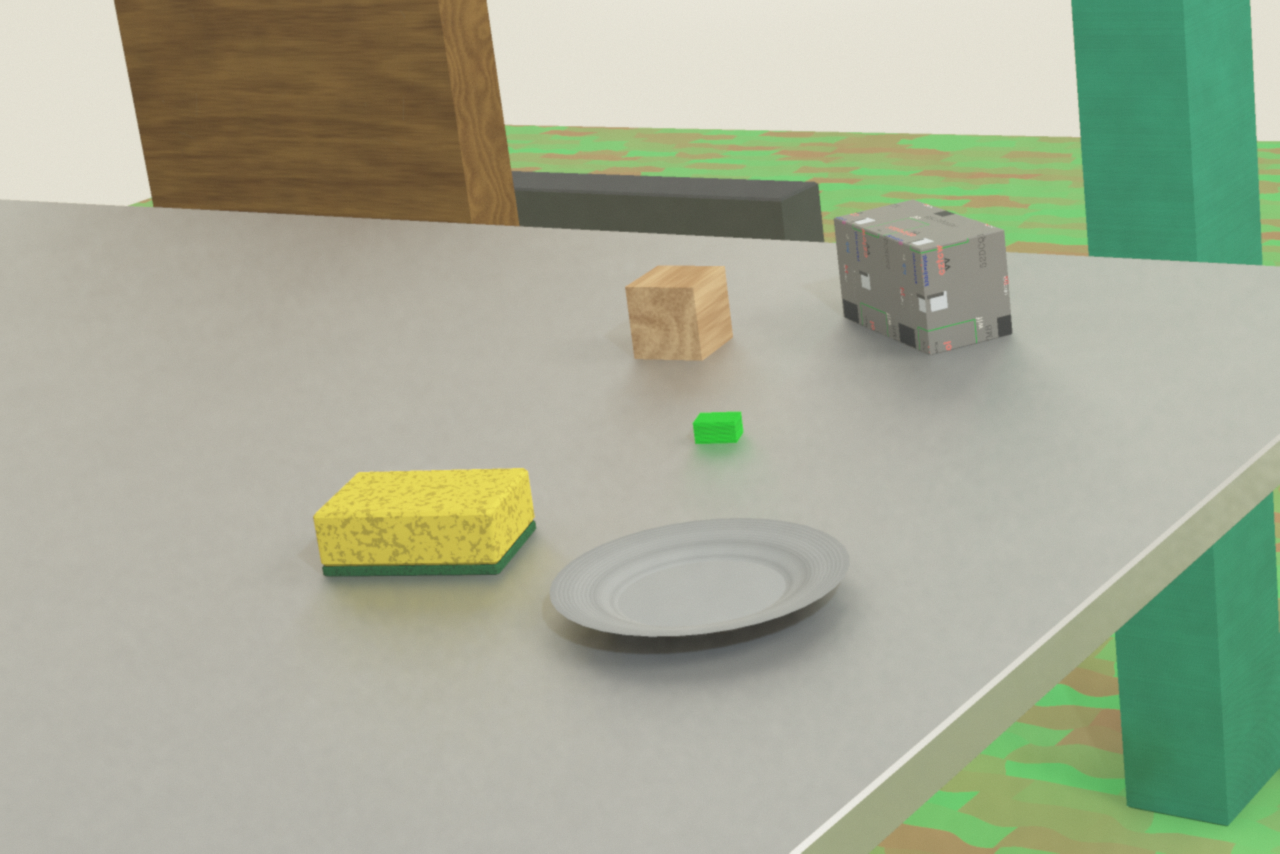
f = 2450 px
What's the length of the vector from the block at (x=718, y=427) to the plate at (x=699, y=577)? Report lengths in metres.

About 0.2 metres

How much distance separates the camera from the cube at (x=679, y=312)? Report lengths in metres.

About 1.7 metres

Using depth, how far is the cube at (x=679, y=312) from the sponge at (x=425, y=523)? Report lengths in metres.

About 0.4 metres

Depth reading at the surface at (x=528, y=651)? Report lengths in metres.

About 1.2 metres

